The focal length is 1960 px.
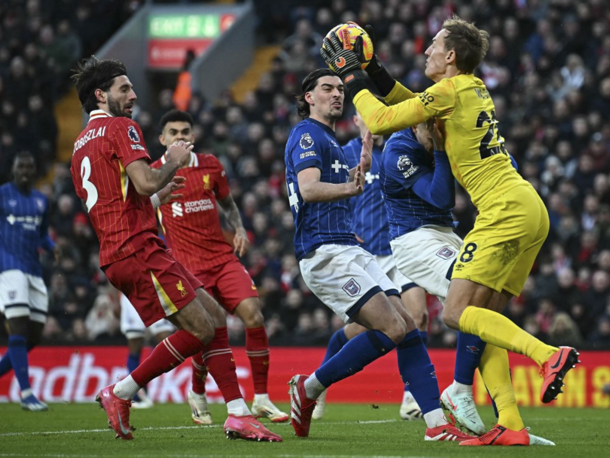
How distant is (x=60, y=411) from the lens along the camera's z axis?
70.1 ft

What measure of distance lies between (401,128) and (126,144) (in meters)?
1.97

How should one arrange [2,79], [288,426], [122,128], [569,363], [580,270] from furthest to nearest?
[2,79] → [580,270] → [288,426] → [122,128] → [569,363]

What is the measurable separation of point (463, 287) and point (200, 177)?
6.54 meters

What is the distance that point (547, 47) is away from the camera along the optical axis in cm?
3315

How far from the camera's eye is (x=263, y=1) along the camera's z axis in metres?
43.5

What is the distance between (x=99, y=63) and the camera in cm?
1397

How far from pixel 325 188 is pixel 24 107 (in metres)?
27.5

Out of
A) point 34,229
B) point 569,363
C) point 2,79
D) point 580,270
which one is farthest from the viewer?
point 2,79

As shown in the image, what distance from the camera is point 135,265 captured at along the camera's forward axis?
43.5 ft

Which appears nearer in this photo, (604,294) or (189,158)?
(189,158)

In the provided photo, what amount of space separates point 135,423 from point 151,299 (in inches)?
189

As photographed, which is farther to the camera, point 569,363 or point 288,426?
point 288,426

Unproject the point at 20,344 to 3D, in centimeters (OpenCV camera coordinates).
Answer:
(-323, 131, 2223)

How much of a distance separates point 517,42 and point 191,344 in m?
21.9

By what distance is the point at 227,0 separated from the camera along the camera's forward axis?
47.4 metres

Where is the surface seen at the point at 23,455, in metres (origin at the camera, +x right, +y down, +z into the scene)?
(-1.71, 1.37, 11.88)

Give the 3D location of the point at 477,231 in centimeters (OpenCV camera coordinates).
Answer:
(111, 1, 1261)

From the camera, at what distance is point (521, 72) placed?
33.4m

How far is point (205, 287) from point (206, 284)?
0.42 feet

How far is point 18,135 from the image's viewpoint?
38.2 meters

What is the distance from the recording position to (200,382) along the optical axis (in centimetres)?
1817

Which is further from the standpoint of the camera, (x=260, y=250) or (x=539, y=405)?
(x=260, y=250)
